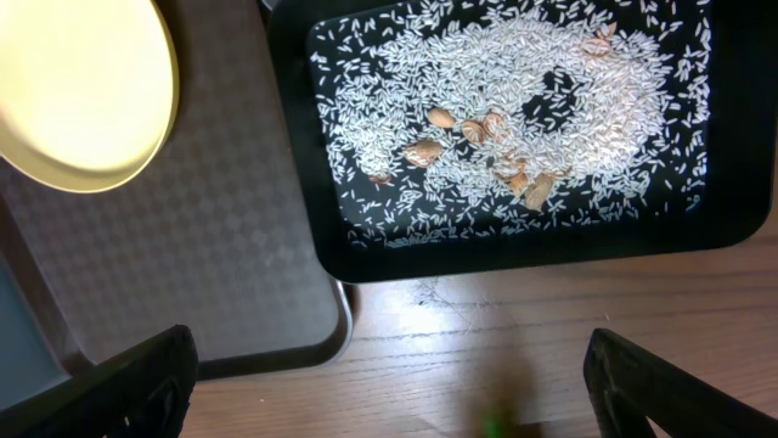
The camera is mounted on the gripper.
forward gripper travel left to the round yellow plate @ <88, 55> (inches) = 9.7
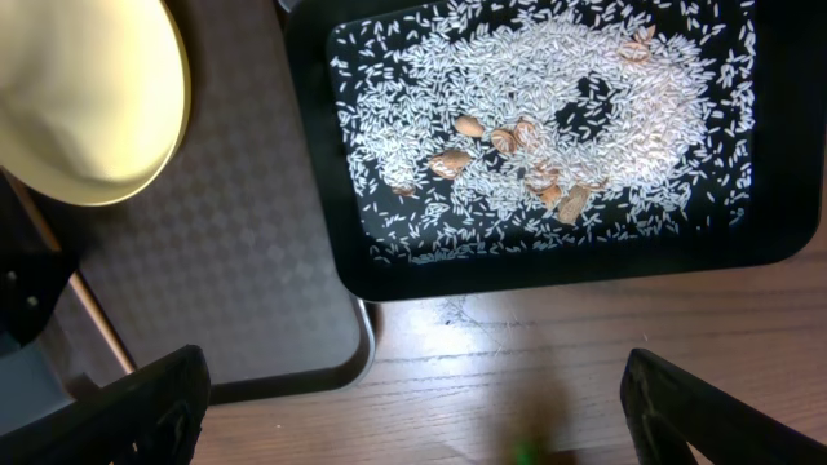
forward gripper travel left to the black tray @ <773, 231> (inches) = 6.2
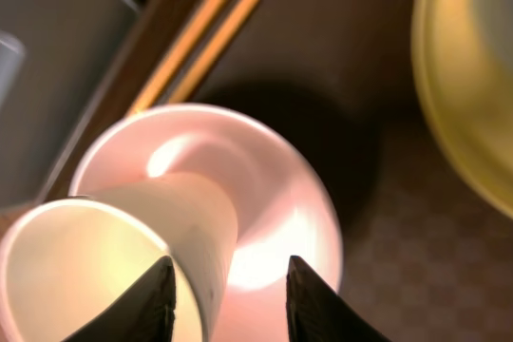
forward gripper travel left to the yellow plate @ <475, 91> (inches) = 2.5
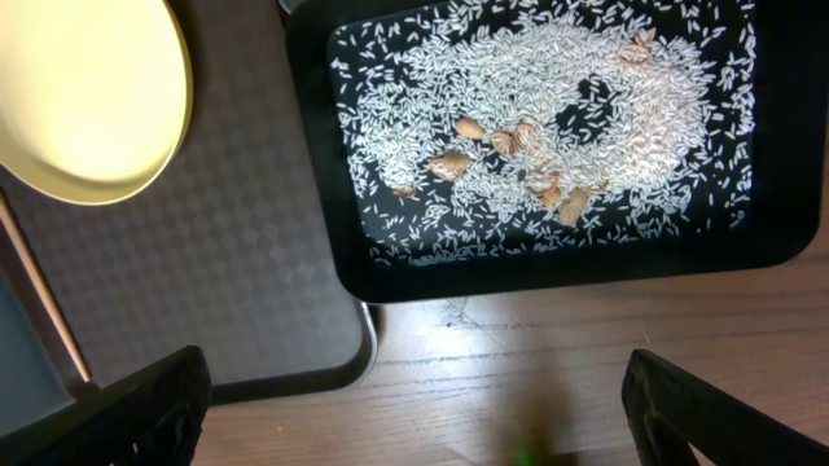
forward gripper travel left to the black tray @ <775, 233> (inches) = 6.2
